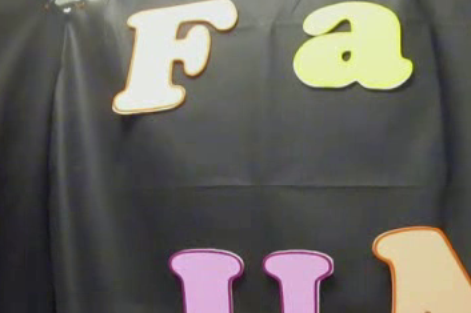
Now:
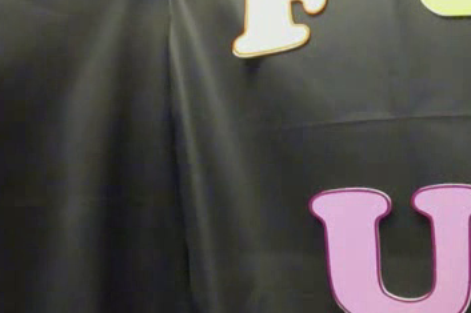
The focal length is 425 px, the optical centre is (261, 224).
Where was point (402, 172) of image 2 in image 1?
[255, 237]
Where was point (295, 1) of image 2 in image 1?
[177, 62]
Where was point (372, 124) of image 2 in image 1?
[231, 188]
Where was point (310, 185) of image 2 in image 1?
[170, 244]
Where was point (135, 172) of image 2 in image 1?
[7, 219]
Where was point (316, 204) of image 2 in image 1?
[175, 262]
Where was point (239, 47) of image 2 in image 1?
[118, 103]
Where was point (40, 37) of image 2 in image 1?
out of view
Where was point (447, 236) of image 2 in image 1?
[294, 298]
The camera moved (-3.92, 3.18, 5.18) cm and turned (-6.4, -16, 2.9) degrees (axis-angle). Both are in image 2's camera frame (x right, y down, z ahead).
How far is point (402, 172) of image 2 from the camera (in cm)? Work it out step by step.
Same point in image 1: (255, 237)
Lens distortion: too large to triangulate
Depth ~ 68.1 cm
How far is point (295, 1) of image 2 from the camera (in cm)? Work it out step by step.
Same point in image 1: (177, 62)
Lens distortion: too large to triangulate
Depth ~ 75.9 cm
